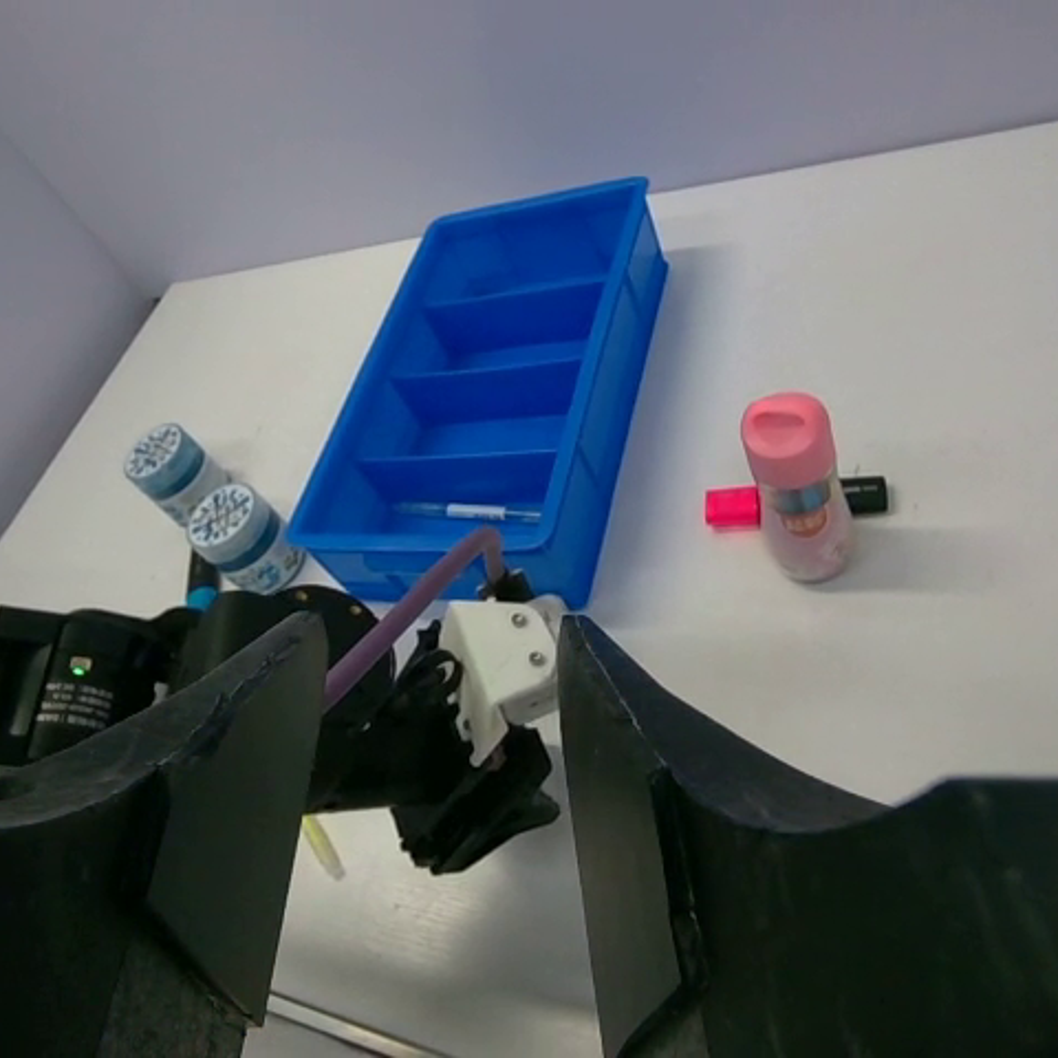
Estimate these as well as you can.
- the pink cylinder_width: 0.039 metres
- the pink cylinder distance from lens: 0.418 metres
